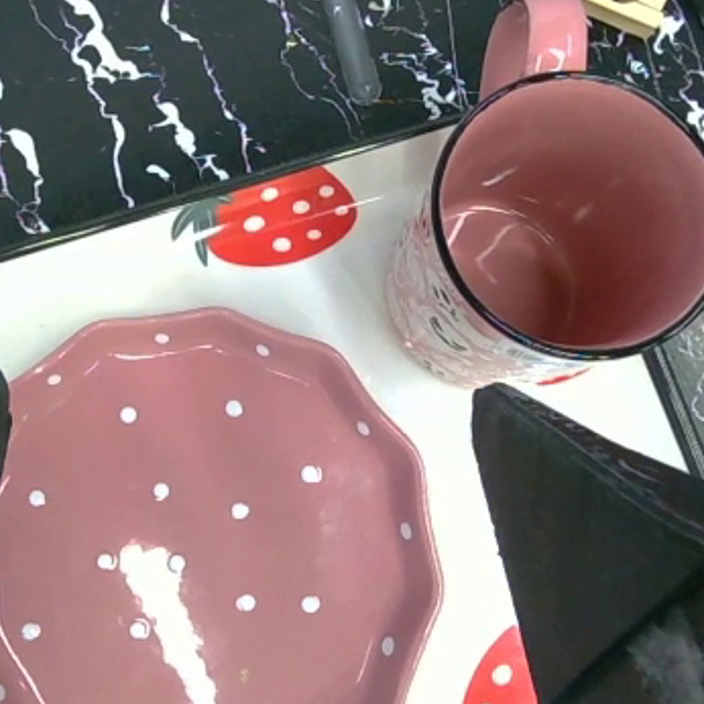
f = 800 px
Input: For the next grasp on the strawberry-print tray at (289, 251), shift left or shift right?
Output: right
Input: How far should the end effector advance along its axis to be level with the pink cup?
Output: 5.7 in
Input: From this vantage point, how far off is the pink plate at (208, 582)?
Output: 12.4 in
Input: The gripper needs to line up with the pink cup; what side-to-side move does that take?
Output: right by 5.0 in
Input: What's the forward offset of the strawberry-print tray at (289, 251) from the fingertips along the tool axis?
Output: 6.3 in
